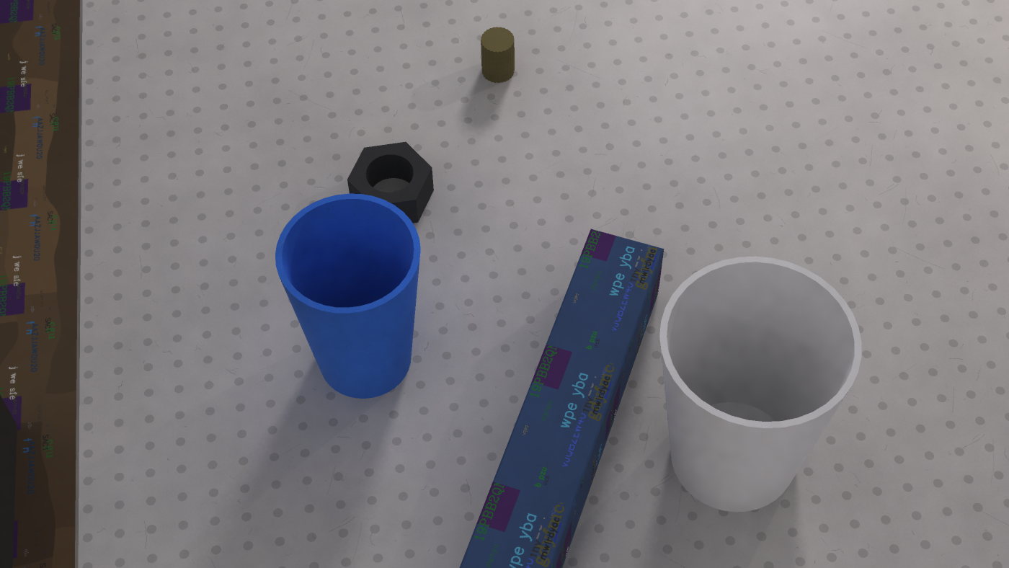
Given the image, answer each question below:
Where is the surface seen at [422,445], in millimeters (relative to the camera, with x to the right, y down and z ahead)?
(-39, 78, 767)

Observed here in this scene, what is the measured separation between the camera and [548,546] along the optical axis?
0.693 metres

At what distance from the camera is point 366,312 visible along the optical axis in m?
0.701

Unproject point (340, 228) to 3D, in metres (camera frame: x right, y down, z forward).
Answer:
(-0.077, -0.026, 0.747)

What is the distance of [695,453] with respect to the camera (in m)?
0.704

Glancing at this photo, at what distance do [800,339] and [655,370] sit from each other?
9.2 centimetres

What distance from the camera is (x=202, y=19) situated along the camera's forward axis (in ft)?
3.019

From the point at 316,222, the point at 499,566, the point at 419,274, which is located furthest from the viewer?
the point at 419,274

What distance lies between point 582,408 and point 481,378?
75 mm

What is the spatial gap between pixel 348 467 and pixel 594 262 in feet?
0.505

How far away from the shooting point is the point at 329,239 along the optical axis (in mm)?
750

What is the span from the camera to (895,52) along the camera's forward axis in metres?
0.901

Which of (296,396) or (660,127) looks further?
(660,127)

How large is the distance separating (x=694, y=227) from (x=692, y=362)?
0.121 m

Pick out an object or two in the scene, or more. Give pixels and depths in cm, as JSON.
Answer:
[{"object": "cap", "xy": [497, 55], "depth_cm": 87.2}]

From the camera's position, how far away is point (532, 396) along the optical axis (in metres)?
0.734

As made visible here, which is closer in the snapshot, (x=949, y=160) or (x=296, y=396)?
(x=296, y=396)

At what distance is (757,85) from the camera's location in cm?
88.9
